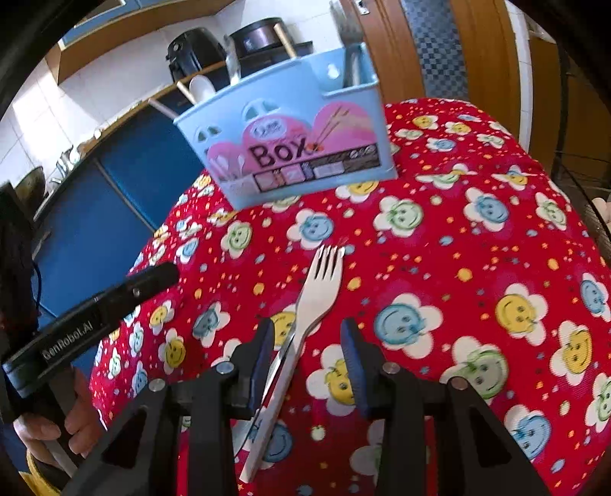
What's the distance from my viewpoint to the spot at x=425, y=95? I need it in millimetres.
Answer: 882 mm
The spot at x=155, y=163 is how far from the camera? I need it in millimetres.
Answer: 512 mm
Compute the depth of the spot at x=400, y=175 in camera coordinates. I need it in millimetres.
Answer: 215 mm
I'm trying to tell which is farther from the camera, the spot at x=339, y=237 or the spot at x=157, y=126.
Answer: the spot at x=157, y=126
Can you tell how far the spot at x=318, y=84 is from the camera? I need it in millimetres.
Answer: 136 mm
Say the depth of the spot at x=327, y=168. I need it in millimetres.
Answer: 198 mm
